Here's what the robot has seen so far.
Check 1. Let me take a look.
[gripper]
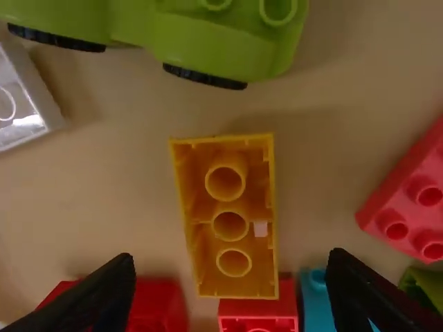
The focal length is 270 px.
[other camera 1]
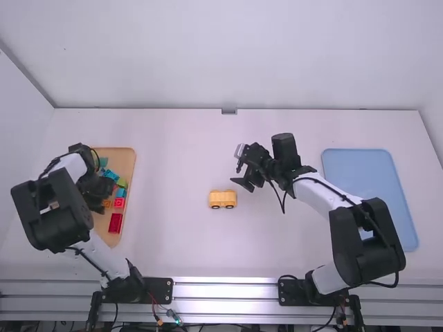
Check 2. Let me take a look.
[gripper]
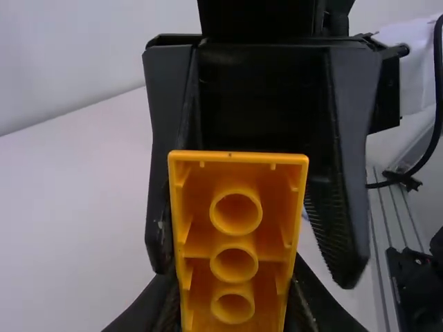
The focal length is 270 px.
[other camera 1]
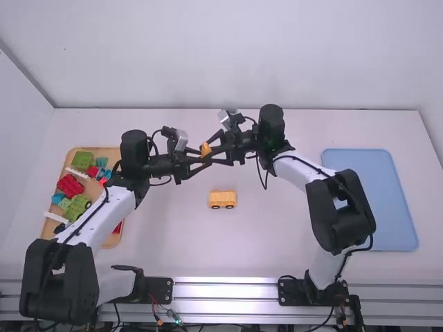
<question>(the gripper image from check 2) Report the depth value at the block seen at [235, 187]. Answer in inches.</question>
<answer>2.6 inches.</answer>
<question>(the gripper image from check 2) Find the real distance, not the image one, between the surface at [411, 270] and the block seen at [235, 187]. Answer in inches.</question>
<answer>20.7 inches.</answer>
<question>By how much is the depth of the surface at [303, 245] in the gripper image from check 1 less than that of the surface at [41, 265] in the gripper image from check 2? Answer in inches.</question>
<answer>7.4 inches.</answer>
